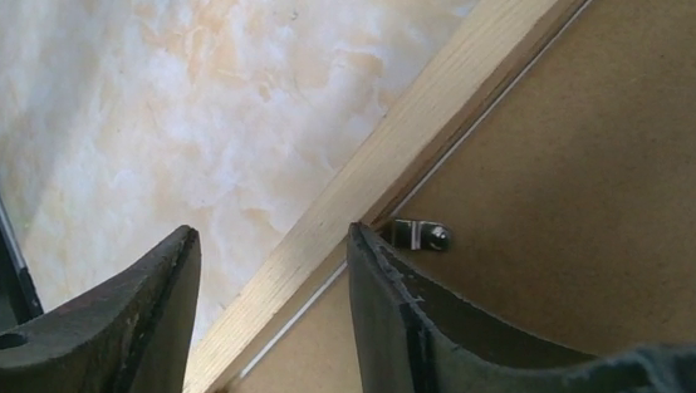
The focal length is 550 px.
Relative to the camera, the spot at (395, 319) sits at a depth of 3.5 inches.
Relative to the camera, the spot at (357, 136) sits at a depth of 6.8 inches.
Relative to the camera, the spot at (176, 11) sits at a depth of 8.9 inches.
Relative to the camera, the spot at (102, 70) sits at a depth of 10.4 inches.
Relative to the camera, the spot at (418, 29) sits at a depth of 6.2 inches.
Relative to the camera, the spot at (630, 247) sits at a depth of 4.6 inches.
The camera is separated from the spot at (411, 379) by 3.1 inches.
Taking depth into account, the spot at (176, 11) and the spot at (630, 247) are 7.6 inches apart.
